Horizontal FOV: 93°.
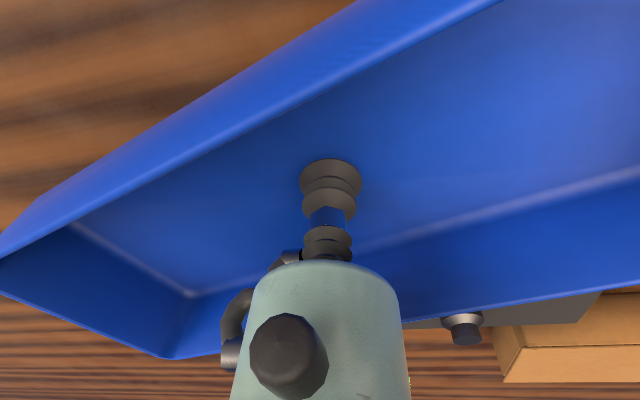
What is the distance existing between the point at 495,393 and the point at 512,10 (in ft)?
2.066

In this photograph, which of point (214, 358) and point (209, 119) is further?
point (214, 358)

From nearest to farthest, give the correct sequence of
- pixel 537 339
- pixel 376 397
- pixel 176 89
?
pixel 376 397 → pixel 176 89 → pixel 537 339

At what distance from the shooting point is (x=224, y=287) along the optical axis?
0.182m

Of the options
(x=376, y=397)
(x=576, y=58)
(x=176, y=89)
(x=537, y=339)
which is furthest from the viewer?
(x=537, y=339)

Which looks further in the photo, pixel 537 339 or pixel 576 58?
pixel 537 339

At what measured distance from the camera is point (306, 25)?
13.2 centimetres

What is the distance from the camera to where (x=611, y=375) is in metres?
0.281

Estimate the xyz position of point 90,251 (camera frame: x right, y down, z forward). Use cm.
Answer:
(-11.5, 2.6, 15.2)

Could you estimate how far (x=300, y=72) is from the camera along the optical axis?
0.060m

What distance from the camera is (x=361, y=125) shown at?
0.335ft

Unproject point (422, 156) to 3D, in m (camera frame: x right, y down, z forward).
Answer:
(0.037, -0.016, 0.110)

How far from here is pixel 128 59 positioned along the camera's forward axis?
0.147 meters

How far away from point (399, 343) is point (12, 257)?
0.513 feet

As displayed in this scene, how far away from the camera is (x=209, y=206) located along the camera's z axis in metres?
0.135

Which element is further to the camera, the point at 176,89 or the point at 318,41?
the point at 176,89

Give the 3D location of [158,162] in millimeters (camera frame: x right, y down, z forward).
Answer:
(-37, -9, 70)

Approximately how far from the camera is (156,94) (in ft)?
0.522

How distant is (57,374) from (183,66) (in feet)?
2.421

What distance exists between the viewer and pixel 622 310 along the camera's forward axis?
257 millimetres

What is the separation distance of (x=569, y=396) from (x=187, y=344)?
0.642 metres

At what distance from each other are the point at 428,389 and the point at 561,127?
0.557 m

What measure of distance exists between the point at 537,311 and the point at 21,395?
1.116 meters
